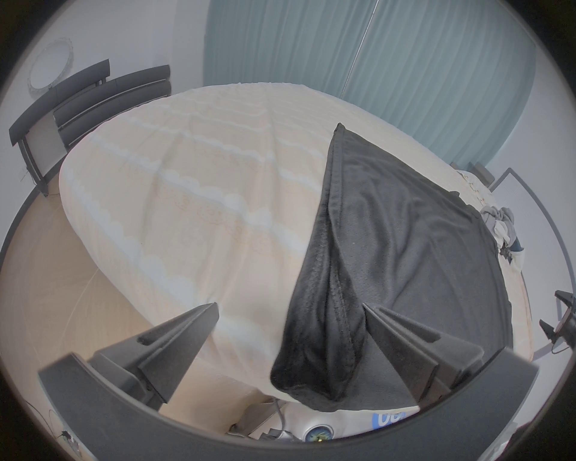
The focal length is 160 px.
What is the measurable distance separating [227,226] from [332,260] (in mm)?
86

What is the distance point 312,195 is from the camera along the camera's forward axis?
15.7cm

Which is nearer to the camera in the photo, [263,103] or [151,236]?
[151,236]

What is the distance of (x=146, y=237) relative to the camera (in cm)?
9.3

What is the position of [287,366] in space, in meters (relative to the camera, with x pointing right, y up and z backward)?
(0.000, -0.084, -0.077)

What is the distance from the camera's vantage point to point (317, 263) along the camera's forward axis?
4.60 inches

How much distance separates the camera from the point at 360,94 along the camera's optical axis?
40.99 inches

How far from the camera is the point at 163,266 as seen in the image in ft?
0.29

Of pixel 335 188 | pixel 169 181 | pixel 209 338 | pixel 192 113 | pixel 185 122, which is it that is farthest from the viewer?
pixel 192 113

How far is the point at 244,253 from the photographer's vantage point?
10.8 centimetres

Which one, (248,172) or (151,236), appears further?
(248,172)

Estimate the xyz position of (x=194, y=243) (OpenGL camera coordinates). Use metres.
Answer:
(-0.067, -0.009, -0.102)

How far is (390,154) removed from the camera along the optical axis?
29.7 cm

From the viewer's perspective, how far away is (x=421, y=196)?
224 millimetres

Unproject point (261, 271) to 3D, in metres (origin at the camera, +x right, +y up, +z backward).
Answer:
(-0.018, -0.028, -0.104)

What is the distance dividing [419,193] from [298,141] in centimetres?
23.4

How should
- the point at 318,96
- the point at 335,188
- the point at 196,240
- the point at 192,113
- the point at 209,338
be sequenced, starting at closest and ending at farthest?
the point at 209,338
the point at 196,240
the point at 335,188
the point at 192,113
the point at 318,96

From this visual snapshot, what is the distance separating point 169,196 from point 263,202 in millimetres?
87

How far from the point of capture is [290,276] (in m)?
0.11

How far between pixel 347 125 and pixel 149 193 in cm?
47.7

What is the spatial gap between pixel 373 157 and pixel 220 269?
0.30 metres

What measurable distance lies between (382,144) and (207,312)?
19.63 inches

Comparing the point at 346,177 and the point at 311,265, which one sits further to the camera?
the point at 346,177
